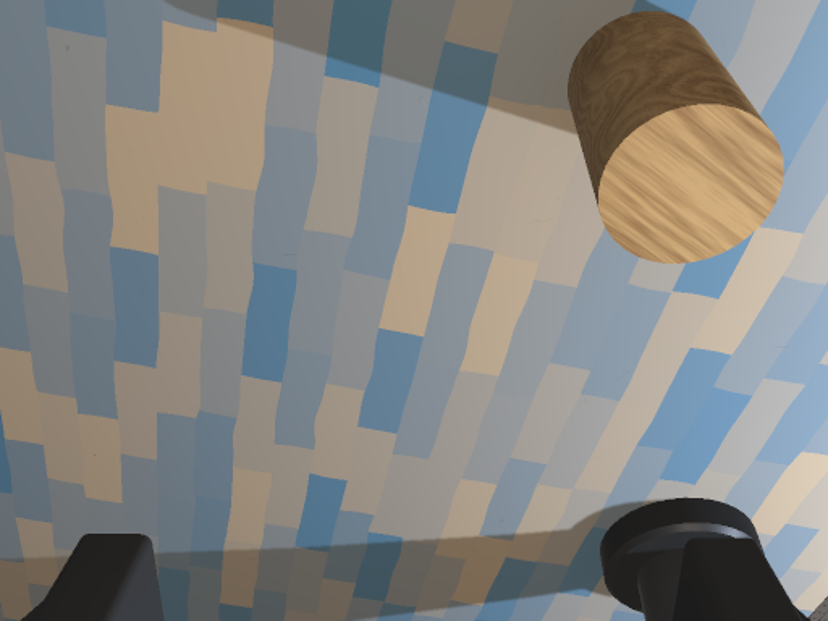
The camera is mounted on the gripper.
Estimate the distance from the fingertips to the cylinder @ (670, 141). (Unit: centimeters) 16.2
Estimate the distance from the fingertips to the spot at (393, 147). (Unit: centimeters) 23.5
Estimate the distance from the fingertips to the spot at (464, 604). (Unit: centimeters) 43.4
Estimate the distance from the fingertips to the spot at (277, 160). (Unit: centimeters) 24.5
